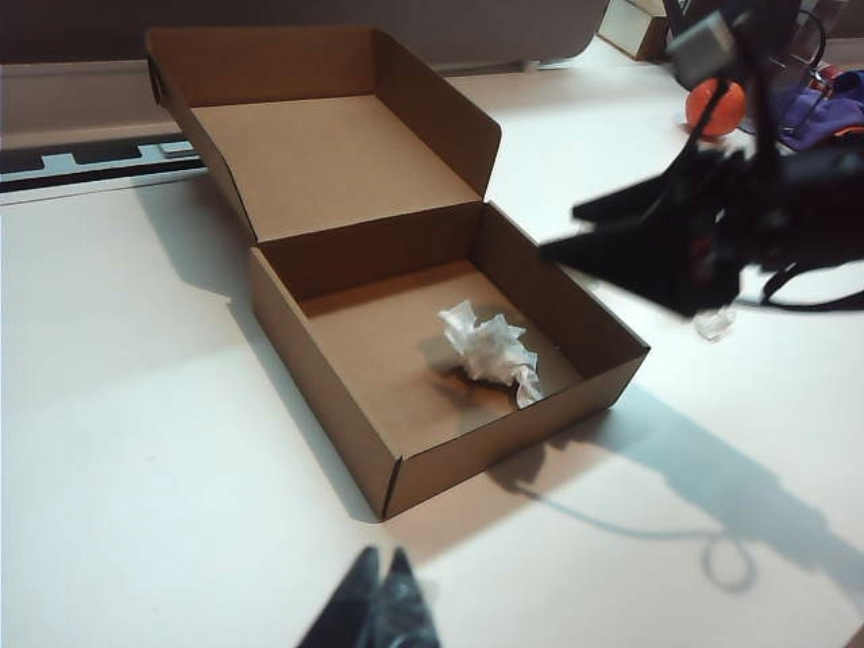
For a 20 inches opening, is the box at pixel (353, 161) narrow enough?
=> yes
